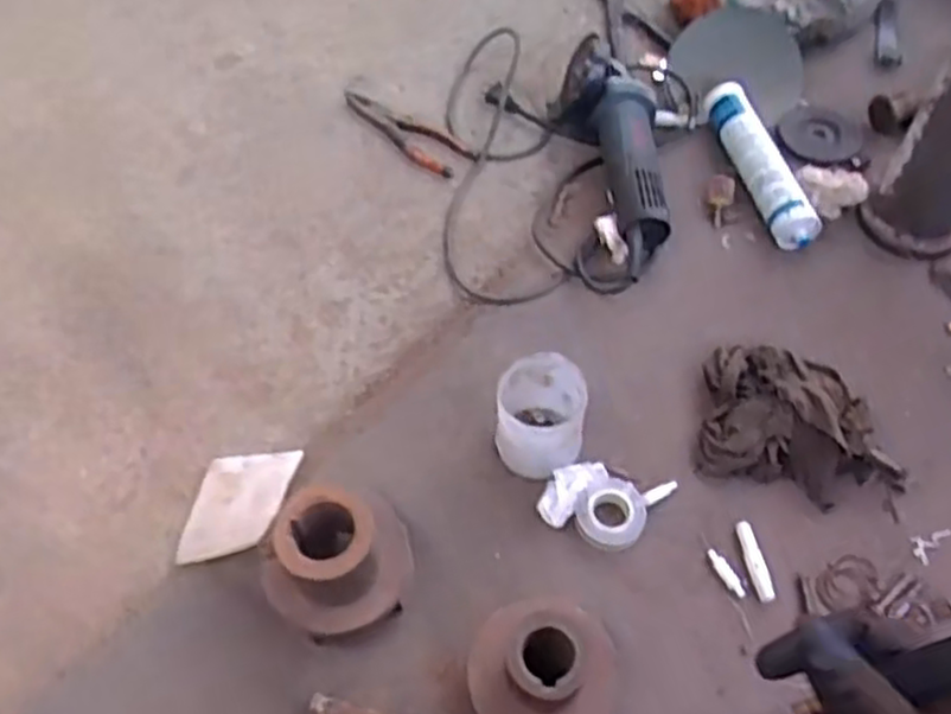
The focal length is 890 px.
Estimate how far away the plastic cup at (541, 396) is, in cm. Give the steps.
Edges: (541, 351), (541, 479)
Physical size across the line of sight ≈ 11.3 cm
Apparent size = 479 - 351 = 128 px
Distance = focal length × physical size / apparent size = 890 × 11.3 / 128 = 78.6 cm
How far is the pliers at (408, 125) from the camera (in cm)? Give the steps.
Edges: (344, 98), (477, 160)
Physical size across the line of sight ≈ 17.7 cm
Apparent size = √((477 - 344)² + (160 - 98)²) = 147 px
Distance = focal length × physical size / apparent size = 890 × 17.7 / 147 = 107.2 cm
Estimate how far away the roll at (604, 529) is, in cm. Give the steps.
Edges: (611, 477), (611, 550)
Physical size across the line of sight ≈ 6.4 cm
Apparent size = 550 - 477 = 73 px
Distance = focal length × physical size / apparent size = 890 × 6.4 / 73 = 78.0 cm
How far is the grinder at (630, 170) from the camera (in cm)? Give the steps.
Edges: (574, 52), (668, 238)
Physical size across the line of sight ≈ 23.3 cm
Apparent size = √((668 - 574)² + (238 - 52)²) = 208 px
Distance = focal length × physical size / apparent size = 890 × 23.3 / 208 = 99.7 cm
